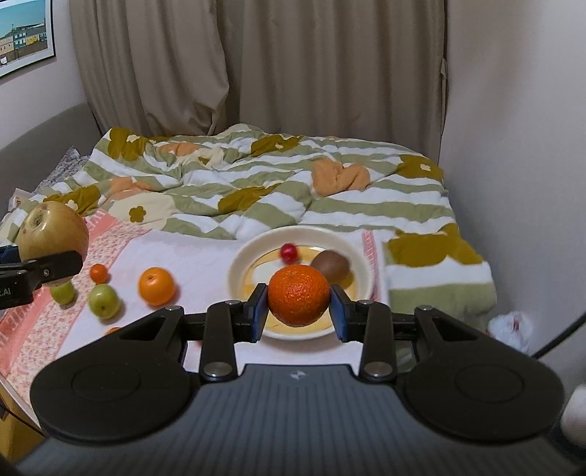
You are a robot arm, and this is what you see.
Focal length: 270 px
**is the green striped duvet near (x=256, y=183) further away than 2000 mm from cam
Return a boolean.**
false

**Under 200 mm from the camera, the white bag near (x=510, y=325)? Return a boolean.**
false

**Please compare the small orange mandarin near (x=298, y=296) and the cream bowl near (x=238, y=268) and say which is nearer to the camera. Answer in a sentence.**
Checking the small orange mandarin near (x=298, y=296) against the cream bowl near (x=238, y=268), the one with less depth is the small orange mandarin.

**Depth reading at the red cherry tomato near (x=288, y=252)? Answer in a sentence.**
The image puts the red cherry tomato near (x=288, y=252) at a depth of 405 mm.

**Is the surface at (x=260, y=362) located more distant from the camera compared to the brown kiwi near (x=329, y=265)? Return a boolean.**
false

